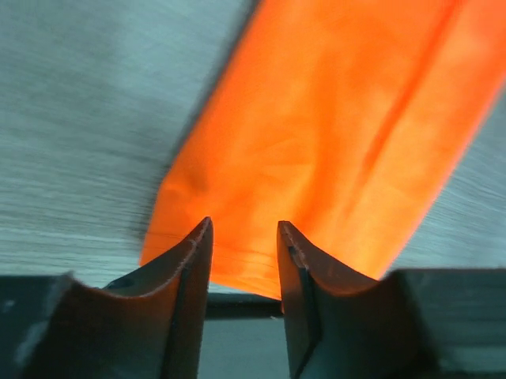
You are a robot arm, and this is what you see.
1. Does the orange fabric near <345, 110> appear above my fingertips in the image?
yes
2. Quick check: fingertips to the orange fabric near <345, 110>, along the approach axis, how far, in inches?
3.2in
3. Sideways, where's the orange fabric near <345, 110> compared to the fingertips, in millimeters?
right 61mm
